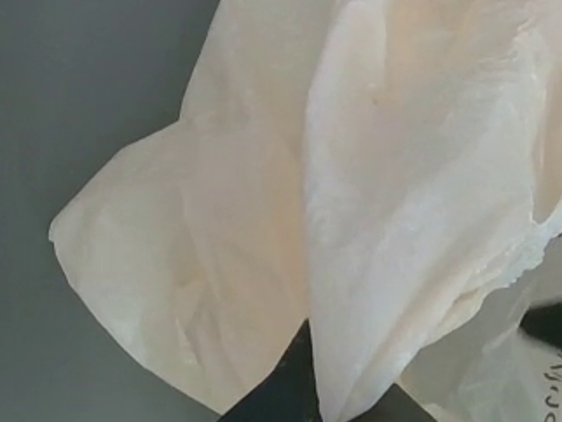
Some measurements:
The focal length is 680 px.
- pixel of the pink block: Not in this picture
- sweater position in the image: Not in view
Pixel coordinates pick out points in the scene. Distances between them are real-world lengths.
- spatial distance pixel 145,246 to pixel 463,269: 16 cm
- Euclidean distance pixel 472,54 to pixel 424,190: 4 cm
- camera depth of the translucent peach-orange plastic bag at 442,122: 13 cm
